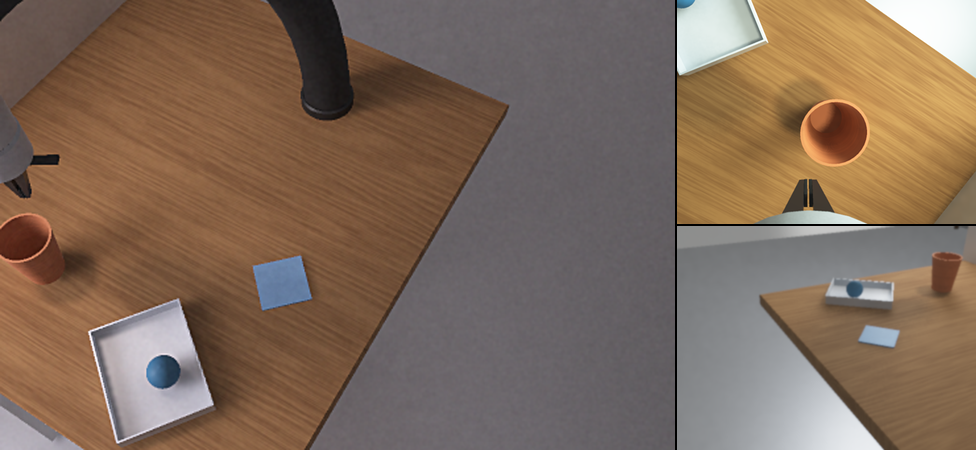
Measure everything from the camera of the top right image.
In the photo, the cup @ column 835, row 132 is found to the right of the gripper.
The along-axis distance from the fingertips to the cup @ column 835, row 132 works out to 6.2 inches.
